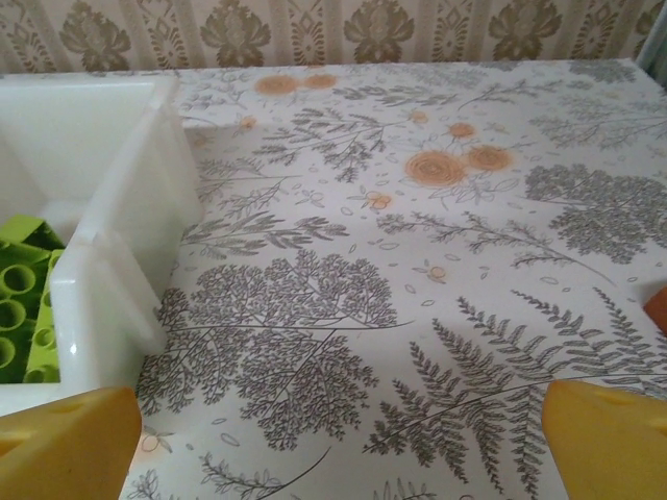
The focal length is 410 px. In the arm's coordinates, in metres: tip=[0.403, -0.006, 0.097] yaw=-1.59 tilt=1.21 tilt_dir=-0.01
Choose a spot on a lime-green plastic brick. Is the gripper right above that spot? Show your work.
Lime-green plastic brick: pixel (28, 229)
Going straight down, the gripper lands at: (348, 496)
Gap right in the picture ≈ -0.152 m
Gap up in the picture ≈ 0.107 m
Picture right, in the arm's axes = (cos(yaw), sin(yaw)) = (cos(-1.59), sin(-1.59)) = (-0.019, -1.000)
Picture up, in the arm's axes = (-sin(yaw), cos(yaw)) = (1.000, -0.019)
Move = gap right * picture right + gap up * picture up = -0.152 * (-0.019, -1.000) + 0.107 * (1.000, -0.019) = (0.110, 0.150) m
Goal = tip + move = (0.403, -0.006) + (0.110, 0.150) = (0.513, 0.144) m
Distance to move = sqrt(0.110^2 + 0.150^2) = 0.186 m
Lined up (within 0.02 m)? 0.186 >= 0.02, so no
